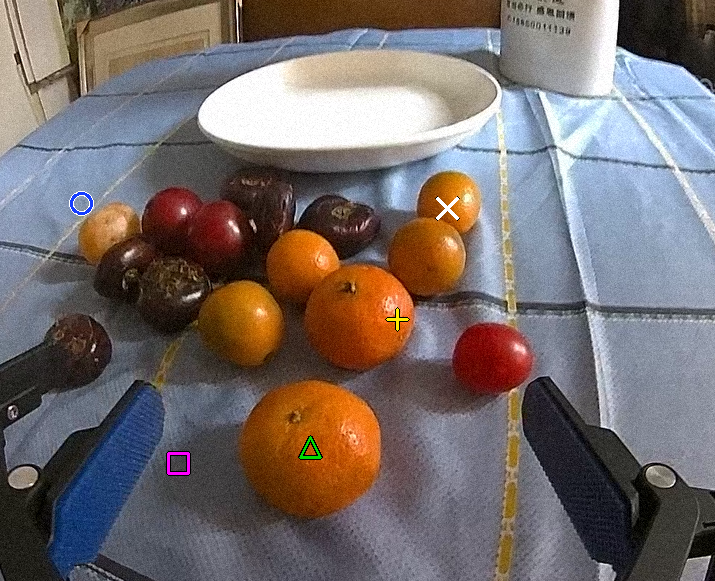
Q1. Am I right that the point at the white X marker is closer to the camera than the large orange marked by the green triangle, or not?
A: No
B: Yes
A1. A

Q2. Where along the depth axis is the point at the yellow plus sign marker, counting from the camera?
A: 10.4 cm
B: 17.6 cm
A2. B

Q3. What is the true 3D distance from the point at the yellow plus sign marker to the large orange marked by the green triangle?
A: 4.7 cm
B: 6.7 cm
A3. B

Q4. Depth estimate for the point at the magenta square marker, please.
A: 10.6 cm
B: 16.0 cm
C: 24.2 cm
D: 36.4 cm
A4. B

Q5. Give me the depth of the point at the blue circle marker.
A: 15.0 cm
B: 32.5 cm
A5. B

